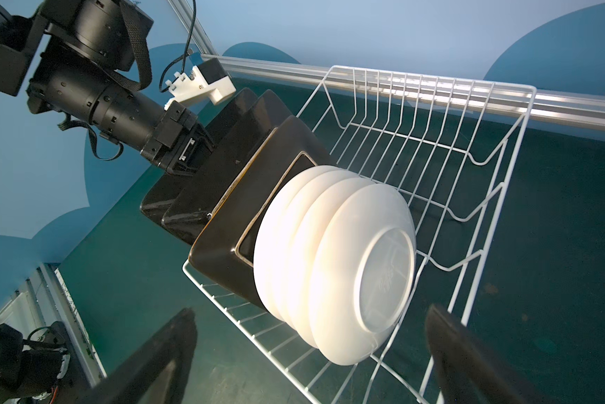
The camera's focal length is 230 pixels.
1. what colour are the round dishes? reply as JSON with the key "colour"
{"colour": "white"}
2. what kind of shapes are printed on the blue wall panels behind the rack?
rounded, cloud-like shapes
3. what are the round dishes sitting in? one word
rack
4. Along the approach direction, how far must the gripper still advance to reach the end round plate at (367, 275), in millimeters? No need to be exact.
roughly 118 millimetres
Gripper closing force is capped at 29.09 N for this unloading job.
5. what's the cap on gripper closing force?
29.09 N
